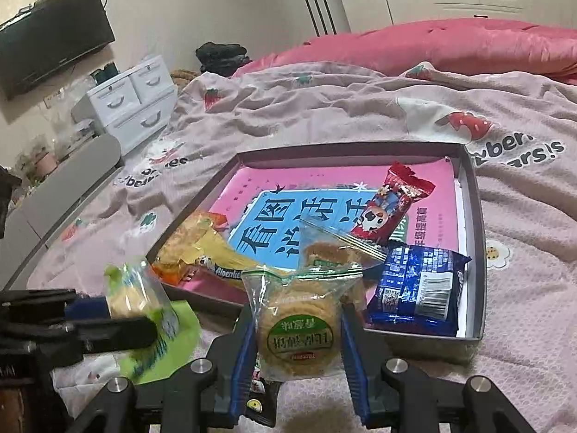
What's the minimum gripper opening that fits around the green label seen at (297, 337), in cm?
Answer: 2.5 cm
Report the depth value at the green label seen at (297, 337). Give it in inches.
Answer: 4.1 in
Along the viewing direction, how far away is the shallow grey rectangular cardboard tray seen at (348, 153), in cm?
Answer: 33.0 cm
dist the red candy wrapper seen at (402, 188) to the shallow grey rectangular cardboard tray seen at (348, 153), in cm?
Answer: 15.4 cm
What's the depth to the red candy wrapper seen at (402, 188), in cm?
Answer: 19.2 cm
